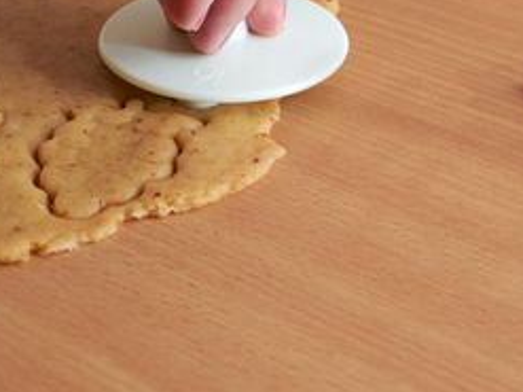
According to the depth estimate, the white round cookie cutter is 67.0 centimetres from the camera.
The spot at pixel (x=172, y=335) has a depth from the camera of 58.4 centimetres.
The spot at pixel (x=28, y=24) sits 72.0 centimetres from the camera.
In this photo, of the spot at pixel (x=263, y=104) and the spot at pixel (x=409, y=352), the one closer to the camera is the spot at pixel (x=409, y=352).
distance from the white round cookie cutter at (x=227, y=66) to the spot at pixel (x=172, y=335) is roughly 11.7 centimetres
